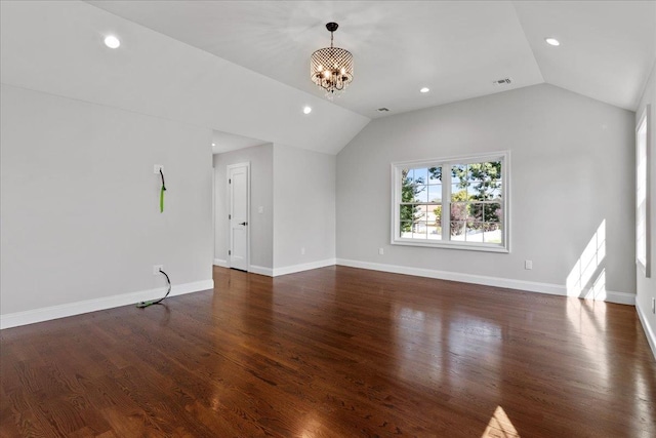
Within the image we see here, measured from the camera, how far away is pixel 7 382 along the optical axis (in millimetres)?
2342

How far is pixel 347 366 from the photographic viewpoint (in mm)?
2576

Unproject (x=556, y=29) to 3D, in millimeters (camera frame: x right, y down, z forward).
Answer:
(2062, -1714, 2994)

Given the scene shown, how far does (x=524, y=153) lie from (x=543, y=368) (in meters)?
3.56

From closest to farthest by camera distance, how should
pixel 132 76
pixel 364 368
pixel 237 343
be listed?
pixel 364 368 → pixel 237 343 → pixel 132 76

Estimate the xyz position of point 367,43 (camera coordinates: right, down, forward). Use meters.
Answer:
(0.43, -1.90, 3.60)

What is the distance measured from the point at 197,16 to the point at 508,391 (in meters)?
3.98

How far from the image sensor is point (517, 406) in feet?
6.70

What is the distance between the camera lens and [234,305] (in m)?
4.27

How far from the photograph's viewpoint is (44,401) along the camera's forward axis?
6.95 feet

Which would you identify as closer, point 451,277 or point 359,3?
point 359,3

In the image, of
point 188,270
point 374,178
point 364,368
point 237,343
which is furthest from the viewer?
point 374,178

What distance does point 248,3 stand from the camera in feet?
9.46

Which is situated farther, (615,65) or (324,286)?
(324,286)

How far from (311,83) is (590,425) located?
4609mm

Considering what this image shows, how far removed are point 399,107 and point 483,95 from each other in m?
1.37

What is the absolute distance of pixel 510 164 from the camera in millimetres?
5164

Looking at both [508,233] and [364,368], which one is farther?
[508,233]

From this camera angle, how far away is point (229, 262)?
7.11 metres

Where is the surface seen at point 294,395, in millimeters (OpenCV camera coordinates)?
(-218, 1154, 2168)

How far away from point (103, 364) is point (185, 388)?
881 millimetres

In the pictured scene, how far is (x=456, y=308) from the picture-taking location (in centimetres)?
412

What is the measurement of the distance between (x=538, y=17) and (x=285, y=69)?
2.78 metres
